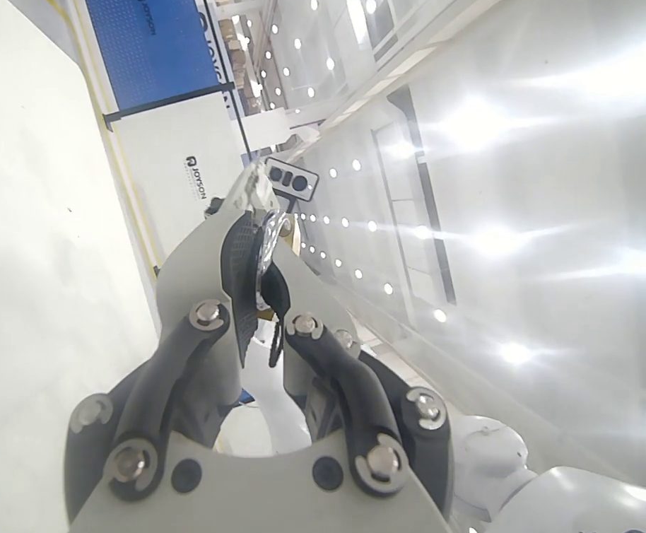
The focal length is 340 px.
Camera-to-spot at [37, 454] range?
251 mm
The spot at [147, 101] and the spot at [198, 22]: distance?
792 mm
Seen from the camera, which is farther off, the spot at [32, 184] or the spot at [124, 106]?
The spot at [124, 106]
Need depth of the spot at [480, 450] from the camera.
530 mm
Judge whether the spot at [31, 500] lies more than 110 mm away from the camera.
Yes
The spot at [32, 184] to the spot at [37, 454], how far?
277 mm
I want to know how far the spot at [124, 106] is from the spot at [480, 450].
3235 mm
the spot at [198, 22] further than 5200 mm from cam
No
